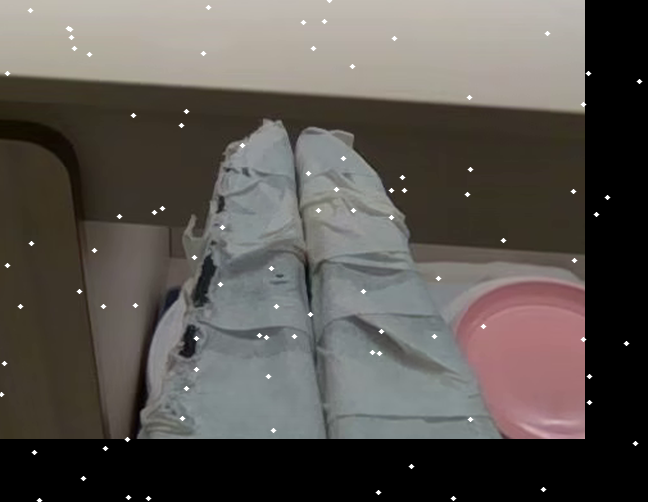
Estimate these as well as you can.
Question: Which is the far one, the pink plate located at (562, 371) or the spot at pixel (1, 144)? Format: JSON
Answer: {"result": "pink plate located at (562, 371)"}

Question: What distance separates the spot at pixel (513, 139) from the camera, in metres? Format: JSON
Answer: {"result_m": 0.429}

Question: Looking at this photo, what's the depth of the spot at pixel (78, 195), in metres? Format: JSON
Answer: {"result_m": 0.458}

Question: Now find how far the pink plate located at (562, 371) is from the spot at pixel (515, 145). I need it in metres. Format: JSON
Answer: {"result_m": 0.459}

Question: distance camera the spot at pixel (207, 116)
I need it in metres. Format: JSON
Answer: {"result_m": 0.423}

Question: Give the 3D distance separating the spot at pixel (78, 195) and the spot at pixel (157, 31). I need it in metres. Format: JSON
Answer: {"result_m": 0.100}

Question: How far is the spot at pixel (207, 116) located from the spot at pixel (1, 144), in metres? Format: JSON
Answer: {"result_m": 0.109}

